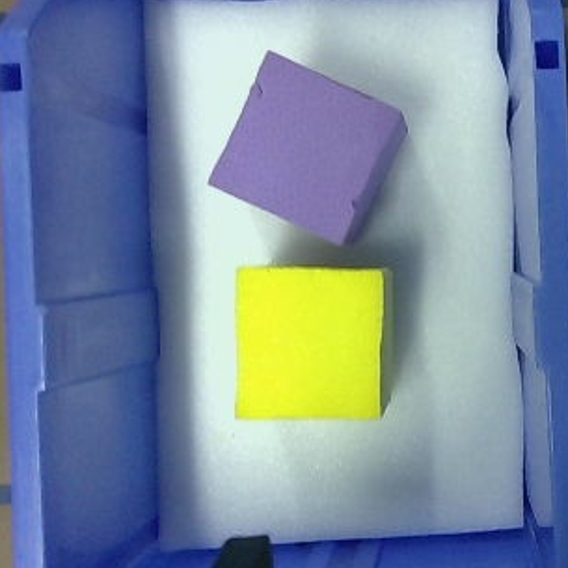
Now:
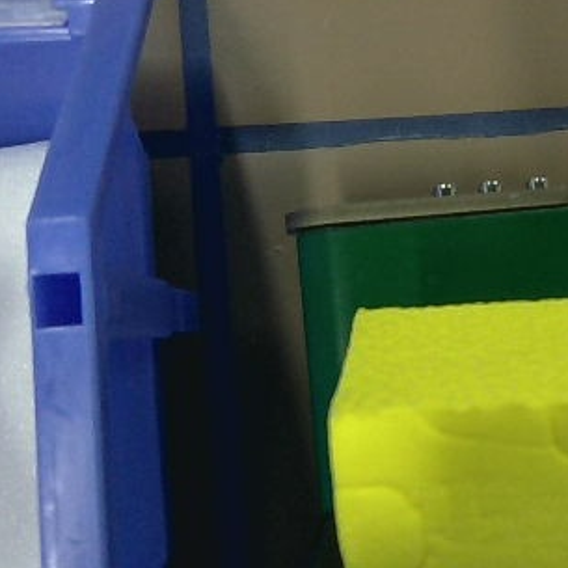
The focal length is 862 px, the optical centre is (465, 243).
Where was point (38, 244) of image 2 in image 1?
[538, 25]
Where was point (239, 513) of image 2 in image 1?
hidden
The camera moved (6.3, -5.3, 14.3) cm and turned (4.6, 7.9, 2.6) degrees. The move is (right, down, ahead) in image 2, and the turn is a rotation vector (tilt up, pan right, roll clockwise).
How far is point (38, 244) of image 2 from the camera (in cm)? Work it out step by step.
Match in image 1: (538, 25)
Lens distortion: small
Without the rotation = (538, 25) rotated by (-4.6, -7.9, -2.6) degrees = (410, 97)
Shift in x = 410 - 38 = 372 px
Pixels from centre = 410 - 465 = -55 px
Depth = (focal length * move right - pixels from centre * move ahead) / shift = (862 * 6.3 - (-55) * 14.3) / 372 = (5430.6 - (-786.5)) / 372 = 6217.1 / 372 = 16.7 cm
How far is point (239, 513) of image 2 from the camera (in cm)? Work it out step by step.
Match in image 1: hidden, so can't triangulate
Depth: about 29.6 cm
